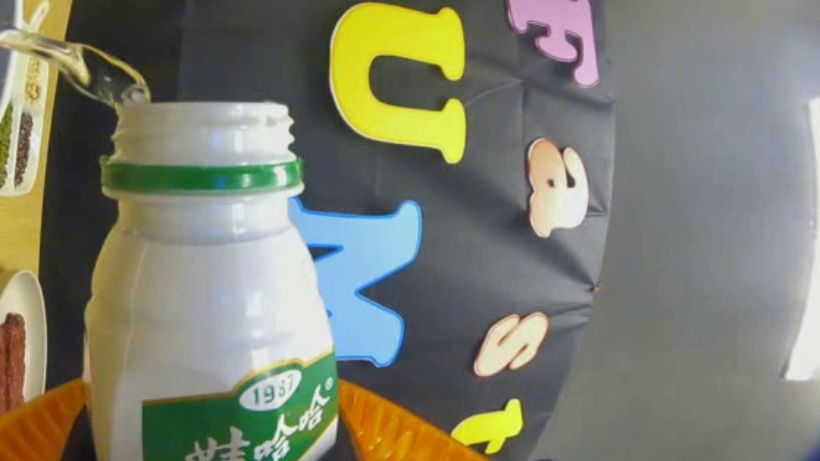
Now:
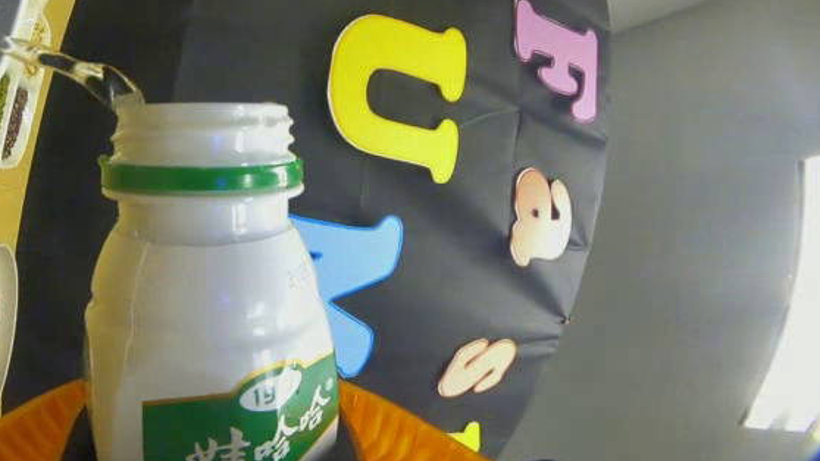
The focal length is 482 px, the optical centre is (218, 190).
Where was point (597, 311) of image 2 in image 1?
[623, 276]
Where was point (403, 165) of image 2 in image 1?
[413, 148]
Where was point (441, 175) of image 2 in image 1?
[452, 155]
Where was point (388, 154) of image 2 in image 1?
[397, 140]
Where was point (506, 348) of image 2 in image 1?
[538, 322]
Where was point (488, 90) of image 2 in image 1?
[489, 65]
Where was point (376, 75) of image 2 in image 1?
[377, 62]
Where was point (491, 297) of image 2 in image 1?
[517, 271]
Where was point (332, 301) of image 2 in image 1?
[357, 292]
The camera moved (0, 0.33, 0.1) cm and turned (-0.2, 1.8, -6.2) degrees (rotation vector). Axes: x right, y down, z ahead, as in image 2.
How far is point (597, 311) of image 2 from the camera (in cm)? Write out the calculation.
Match in image 1: (623, 276)
Lens distortion: too large to triangulate
Estimated depth ≈ 99.2 cm
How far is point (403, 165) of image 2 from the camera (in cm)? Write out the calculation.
Match in image 1: (413, 148)
Lens distortion: too large to triangulate
Estimated depth ≈ 91.9 cm
